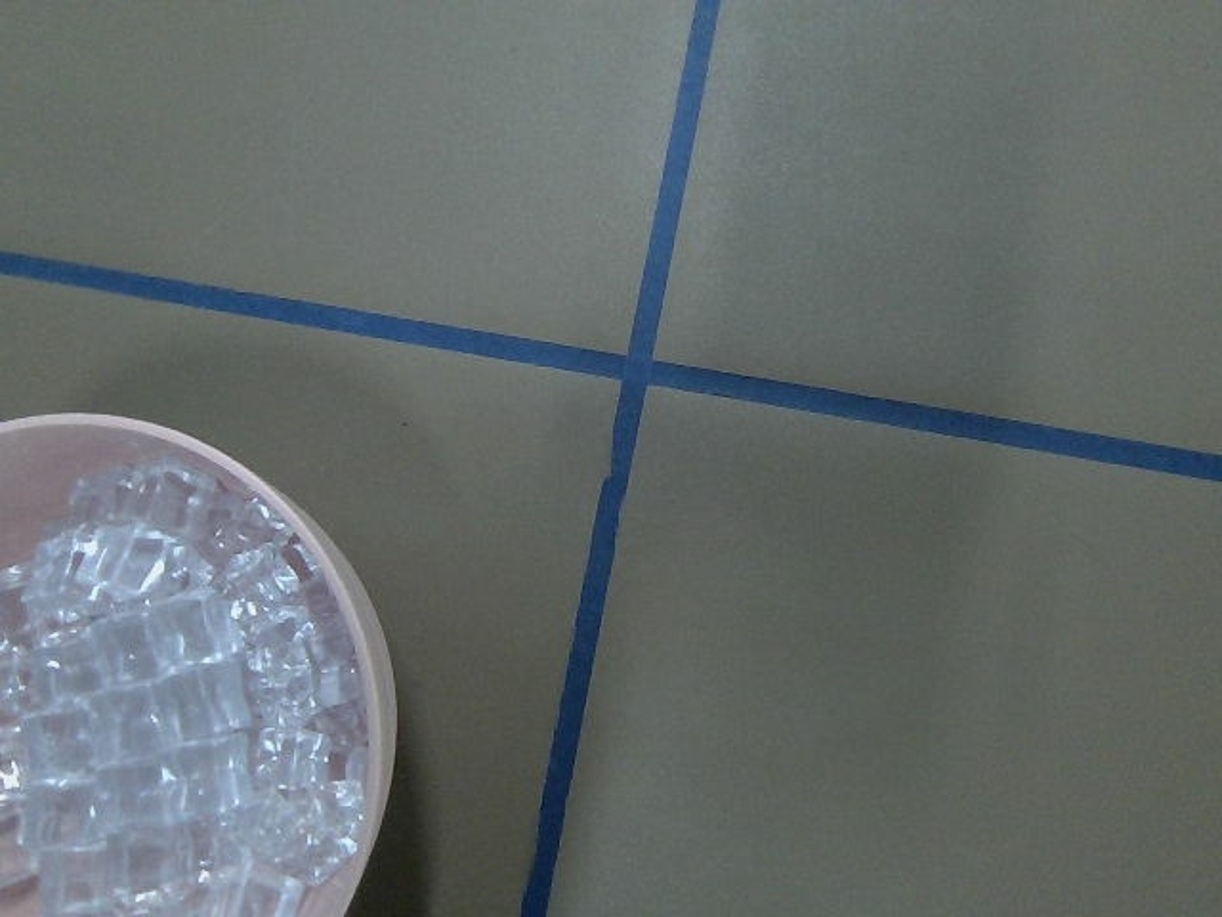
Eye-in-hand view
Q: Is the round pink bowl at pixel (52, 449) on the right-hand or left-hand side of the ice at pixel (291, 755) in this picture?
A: Left
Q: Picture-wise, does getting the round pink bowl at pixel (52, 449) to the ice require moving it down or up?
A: Down
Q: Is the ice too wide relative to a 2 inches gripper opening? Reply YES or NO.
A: NO
